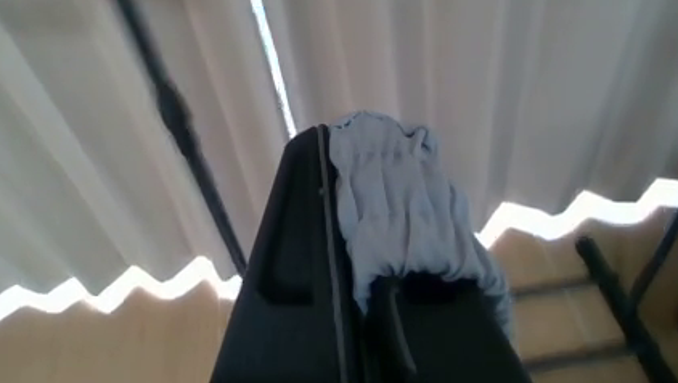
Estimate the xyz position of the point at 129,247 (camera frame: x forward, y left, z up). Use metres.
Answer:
(1.251, 0.520, -0.137)

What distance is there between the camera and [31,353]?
1.296 metres

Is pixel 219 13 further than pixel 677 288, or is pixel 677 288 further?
pixel 677 288

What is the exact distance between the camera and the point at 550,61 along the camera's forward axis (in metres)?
0.966

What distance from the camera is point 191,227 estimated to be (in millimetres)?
1209

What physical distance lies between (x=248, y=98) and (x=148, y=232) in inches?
19.23

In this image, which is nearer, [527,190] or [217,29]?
[217,29]

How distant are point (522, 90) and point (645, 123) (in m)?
0.288

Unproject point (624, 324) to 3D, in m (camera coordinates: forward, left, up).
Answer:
(1.148, -0.598, -0.278)

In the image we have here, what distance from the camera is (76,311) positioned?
1.356 metres

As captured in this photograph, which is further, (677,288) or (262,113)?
(677,288)

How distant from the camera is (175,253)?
4.260 ft

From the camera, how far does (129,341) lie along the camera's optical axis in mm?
1284

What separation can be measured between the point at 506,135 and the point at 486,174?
9.7 cm

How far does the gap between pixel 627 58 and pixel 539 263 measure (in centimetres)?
52.1

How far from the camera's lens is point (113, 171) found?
1.039 m

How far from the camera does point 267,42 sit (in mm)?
825

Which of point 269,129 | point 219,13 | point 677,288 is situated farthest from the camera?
point 677,288

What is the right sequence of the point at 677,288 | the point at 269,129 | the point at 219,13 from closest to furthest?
the point at 219,13 < the point at 269,129 < the point at 677,288

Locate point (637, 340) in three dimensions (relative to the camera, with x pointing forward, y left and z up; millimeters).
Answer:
(1119, -607, -304)

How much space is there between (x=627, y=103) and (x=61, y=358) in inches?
56.12

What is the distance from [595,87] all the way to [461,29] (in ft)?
0.999

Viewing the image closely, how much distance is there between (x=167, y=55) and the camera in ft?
2.740
